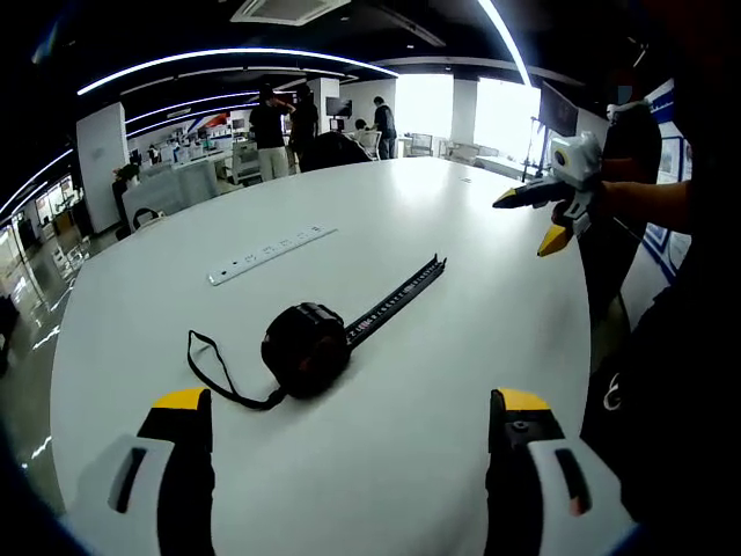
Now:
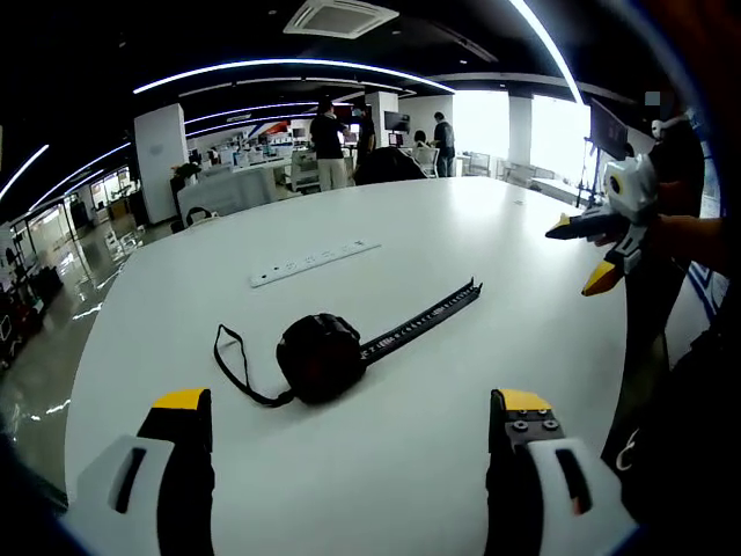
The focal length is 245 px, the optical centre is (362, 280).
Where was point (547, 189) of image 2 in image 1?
[491, 166]
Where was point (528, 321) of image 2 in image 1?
[494, 291]
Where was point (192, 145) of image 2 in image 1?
[133, 145]
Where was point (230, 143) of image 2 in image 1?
[170, 139]
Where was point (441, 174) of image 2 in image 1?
[383, 156]
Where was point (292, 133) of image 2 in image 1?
[231, 125]
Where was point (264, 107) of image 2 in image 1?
[204, 99]
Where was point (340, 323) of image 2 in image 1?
[324, 311]
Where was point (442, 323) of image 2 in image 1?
[414, 300]
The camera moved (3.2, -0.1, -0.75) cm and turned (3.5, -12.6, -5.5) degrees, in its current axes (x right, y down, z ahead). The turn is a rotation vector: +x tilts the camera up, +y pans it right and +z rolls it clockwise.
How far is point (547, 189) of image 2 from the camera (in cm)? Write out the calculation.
Same point in image 1: (491, 166)
Lens distortion: too large to triangulate
Depth: about 246.5 cm
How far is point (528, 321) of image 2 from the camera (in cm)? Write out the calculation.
Same point in image 1: (494, 291)
Lens distortion: too large to triangulate
Depth: about 32.5 cm
